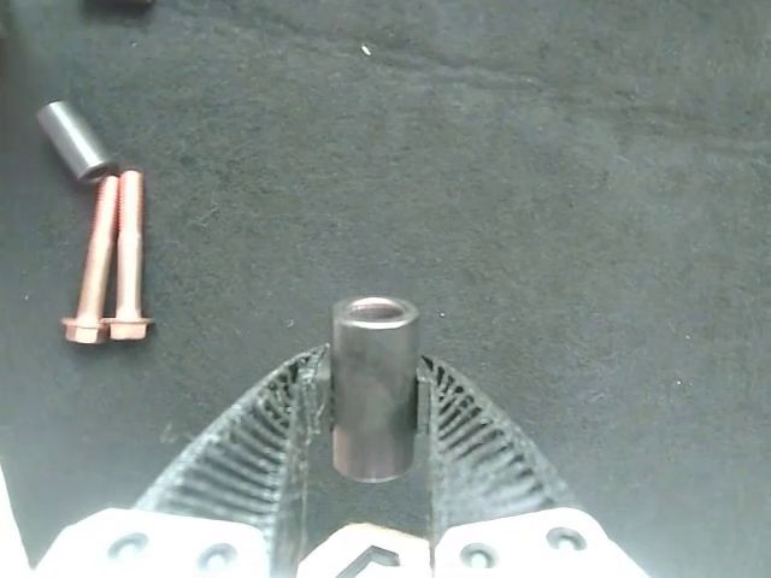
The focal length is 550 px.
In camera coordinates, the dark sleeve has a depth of 0.120 m.
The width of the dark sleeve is 0.019 m.
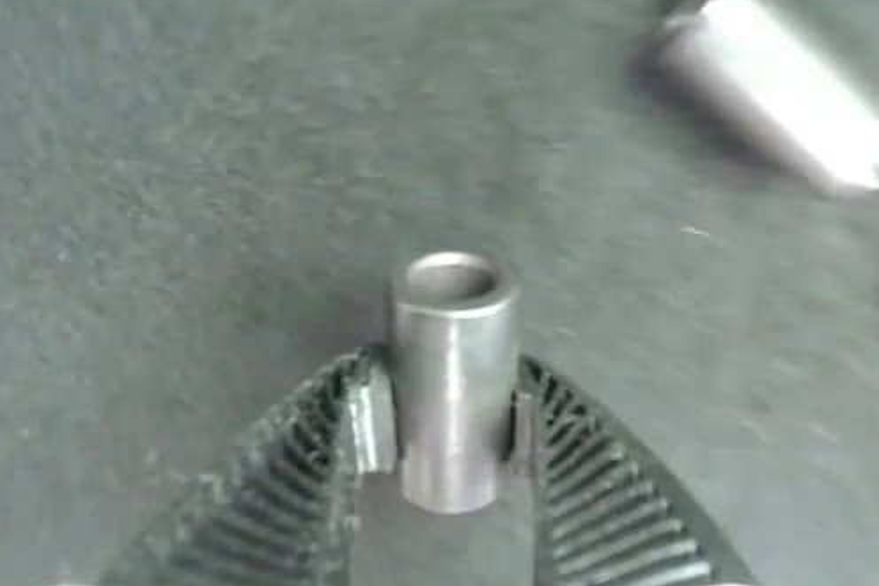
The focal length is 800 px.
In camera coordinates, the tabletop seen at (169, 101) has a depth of 0.146 m.
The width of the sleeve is 0.018 m.
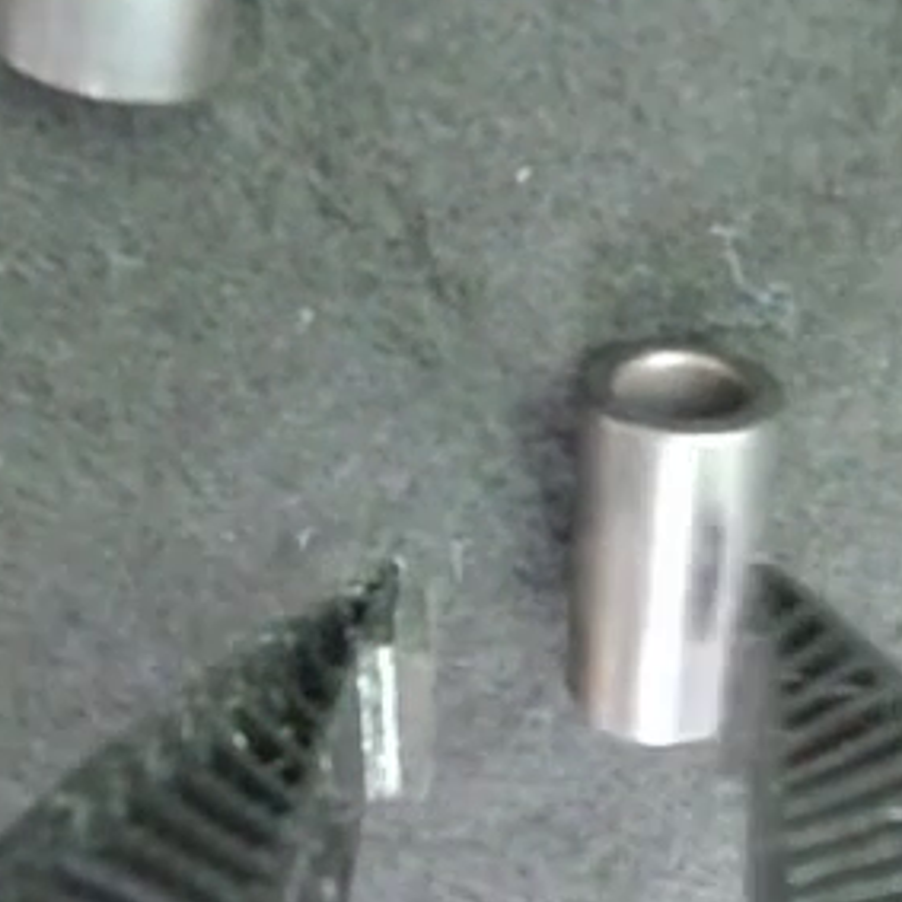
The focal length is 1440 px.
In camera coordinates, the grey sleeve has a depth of 0.133 m.
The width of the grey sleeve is 0.017 m.
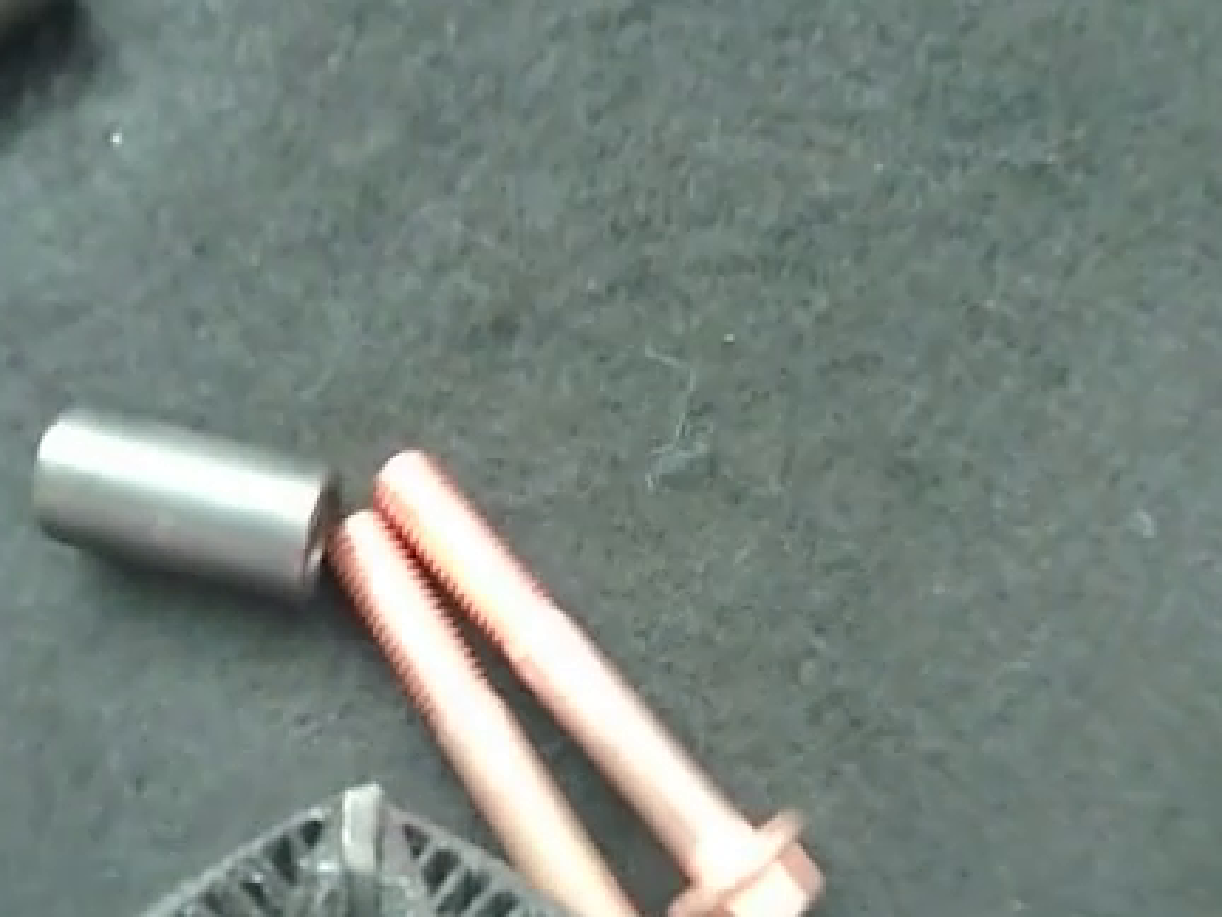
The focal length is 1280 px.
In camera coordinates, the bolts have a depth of 0.158 m.
